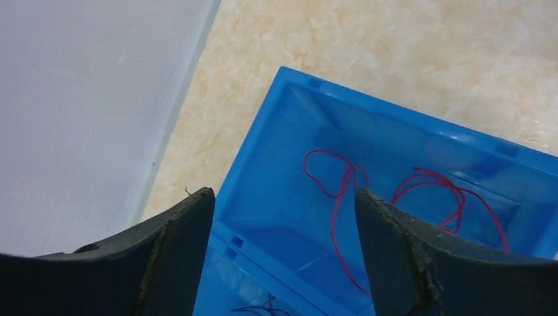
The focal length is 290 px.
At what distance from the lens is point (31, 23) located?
11.27 inches

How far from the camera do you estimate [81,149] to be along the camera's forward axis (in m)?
0.361

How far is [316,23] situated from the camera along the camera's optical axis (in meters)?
0.367

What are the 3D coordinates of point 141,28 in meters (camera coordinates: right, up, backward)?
(-0.194, 0.176, -0.383)

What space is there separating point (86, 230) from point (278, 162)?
31.1 centimetres

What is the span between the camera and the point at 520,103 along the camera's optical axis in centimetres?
26.5

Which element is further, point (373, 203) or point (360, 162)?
point (360, 162)

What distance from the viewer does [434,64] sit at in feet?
0.988

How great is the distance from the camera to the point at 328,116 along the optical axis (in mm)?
284

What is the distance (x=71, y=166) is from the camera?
0.356 m

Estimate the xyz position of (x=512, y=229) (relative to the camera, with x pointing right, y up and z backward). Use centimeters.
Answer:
(19.9, -6.2, -24.4)

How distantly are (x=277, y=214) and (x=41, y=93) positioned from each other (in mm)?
292

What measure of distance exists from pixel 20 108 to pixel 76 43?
0.092 metres

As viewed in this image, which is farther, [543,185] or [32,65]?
[32,65]

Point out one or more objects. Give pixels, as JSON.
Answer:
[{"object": "red cables", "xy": [342, 191]}]

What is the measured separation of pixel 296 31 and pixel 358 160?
0.195m

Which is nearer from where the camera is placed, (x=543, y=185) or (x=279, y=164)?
(x=543, y=185)

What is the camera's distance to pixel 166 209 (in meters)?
0.406
